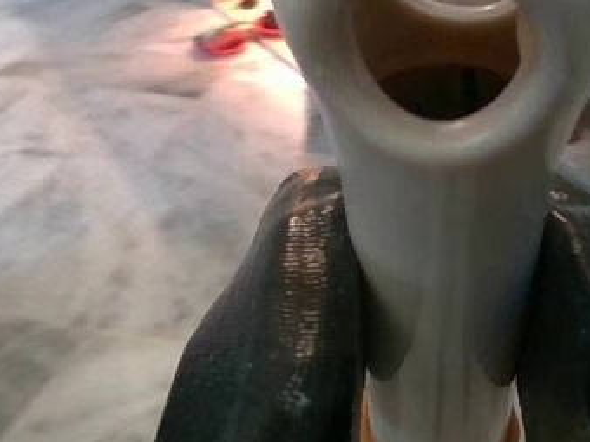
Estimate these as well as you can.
Input: I'd like to know which is nearer the camera: the point at (65, 337) or the point at (394, 201).
A) the point at (394, 201) B) the point at (65, 337)
Output: A)
Input: what depth is the point at (545, 248) at
A) 8 centimeters B) 15 centimeters C) 29 centimeters D) 57 centimeters
Output: A)
Input: Please tell me the depth of the point at (339, 297) as seen from the camera.
A) 28 centimeters B) 18 centimeters C) 7 centimeters D) 11 centimeters
Output: C)
Input: Between the point at (351, 240) and the point at (59, 345), which is further from where the shot was taken?
A) the point at (59, 345) B) the point at (351, 240)
Output: A)
Input: From where this photo was taken, how far away is the point at (320, 224)?
A) 12 centimeters B) 8 centimeters
Output: B)
Input: I want to know how far the point at (394, 201) is from the point at (59, 345).
A) 111 centimeters B) 61 centimeters
Output: A)
